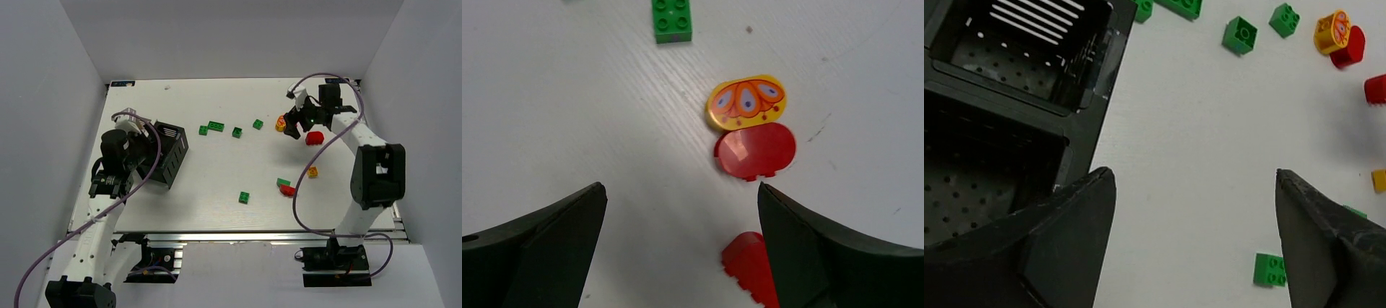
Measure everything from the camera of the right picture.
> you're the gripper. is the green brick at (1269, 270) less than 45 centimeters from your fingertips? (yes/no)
yes
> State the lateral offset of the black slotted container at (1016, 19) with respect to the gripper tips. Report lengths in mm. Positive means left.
135
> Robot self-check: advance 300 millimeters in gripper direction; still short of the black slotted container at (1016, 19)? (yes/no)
no
